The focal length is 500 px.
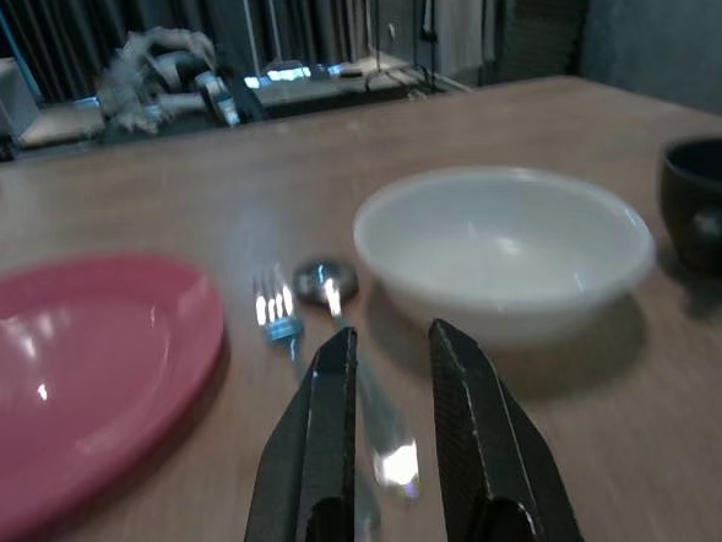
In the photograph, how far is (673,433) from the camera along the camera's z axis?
0.708 ft

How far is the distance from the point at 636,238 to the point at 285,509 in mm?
266

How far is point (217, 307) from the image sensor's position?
308mm

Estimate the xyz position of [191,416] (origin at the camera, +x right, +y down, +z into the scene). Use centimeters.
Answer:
(-8.2, 7.1, 24.3)

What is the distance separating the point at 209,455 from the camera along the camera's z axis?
223 millimetres

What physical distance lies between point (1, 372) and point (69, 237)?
0.555 ft

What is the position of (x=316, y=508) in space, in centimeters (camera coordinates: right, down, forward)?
(-0.6, 3.0, 6.3)

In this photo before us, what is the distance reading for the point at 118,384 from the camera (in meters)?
0.262

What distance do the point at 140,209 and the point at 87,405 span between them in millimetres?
244

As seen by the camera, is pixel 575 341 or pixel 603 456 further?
pixel 575 341

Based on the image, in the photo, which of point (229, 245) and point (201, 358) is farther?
point (229, 245)

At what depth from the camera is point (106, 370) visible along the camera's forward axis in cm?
27.2

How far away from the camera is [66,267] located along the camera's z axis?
348 mm

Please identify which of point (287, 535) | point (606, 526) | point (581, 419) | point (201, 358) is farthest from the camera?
point (201, 358)

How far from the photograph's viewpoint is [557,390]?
0.240m

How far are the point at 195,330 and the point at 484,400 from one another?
242 mm

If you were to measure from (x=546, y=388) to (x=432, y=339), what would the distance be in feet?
0.525

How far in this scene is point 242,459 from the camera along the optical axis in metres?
0.220

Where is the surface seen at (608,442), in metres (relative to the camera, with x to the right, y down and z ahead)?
(0.106, 0.073, 0.215)

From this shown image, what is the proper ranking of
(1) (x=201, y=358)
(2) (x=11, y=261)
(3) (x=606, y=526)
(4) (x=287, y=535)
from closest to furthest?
(4) (x=287, y=535) < (3) (x=606, y=526) < (1) (x=201, y=358) < (2) (x=11, y=261)

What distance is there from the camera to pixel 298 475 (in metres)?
0.068

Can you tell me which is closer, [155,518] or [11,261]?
[155,518]
